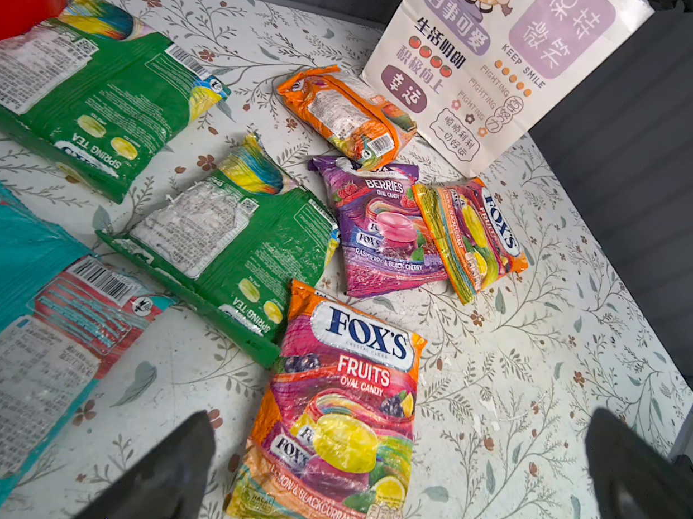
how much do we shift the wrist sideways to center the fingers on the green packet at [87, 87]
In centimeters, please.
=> Around 22.7 centimetres to the left.
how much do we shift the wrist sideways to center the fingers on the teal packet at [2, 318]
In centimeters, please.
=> Around 20.8 centimetres to the left.
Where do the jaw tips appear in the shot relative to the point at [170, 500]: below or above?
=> In the shot, the jaw tips are above the point at [170, 500].
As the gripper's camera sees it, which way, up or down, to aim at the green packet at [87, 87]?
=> Up from the camera's view.
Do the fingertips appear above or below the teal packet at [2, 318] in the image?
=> The fingertips appear below the teal packet at [2, 318] in the image.
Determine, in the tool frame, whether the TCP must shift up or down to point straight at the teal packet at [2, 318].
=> It's down.
